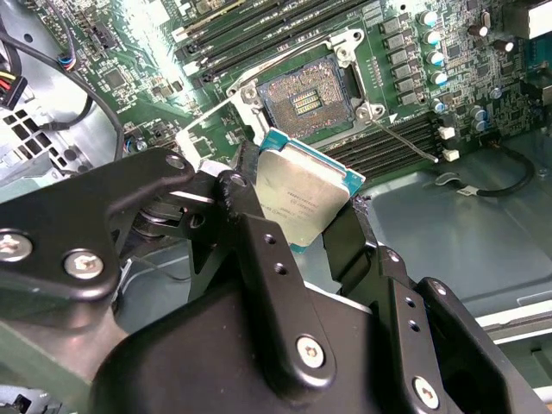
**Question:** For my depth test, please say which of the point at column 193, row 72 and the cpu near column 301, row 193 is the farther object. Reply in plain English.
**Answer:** Checking the point at column 193, row 72 against the cpu near column 301, row 193, the farther from the camera turns out to be the point at column 193, row 72.

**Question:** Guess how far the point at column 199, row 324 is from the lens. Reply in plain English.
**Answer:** Measured from the camera, the point at column 199, row 324 is 2.5 inches away.

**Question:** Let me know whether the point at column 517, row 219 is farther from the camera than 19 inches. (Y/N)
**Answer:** N.

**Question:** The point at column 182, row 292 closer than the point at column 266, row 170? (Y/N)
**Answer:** N.

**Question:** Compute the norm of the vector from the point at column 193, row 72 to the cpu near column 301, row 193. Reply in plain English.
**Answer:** In the real scene, the point at column 193, row 72 and the cpu near column 301, row 193 are separated by 5.9 inches, point to point.

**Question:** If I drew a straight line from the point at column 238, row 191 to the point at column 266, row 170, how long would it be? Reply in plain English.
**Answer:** Measured point to point, the point at column 238, row 191 and the point at column 266, row 170 are 1.3 inches apart.

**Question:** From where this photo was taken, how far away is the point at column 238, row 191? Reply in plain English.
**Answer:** The depth of the point at column 238, row 191 is 4.3 inches.

